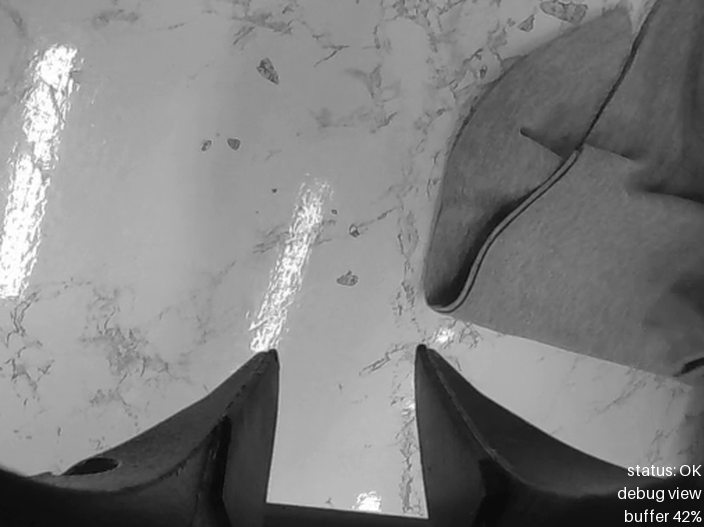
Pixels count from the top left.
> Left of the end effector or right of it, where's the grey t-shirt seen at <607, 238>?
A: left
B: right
B
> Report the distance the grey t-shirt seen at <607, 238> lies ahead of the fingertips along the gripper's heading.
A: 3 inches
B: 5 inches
B
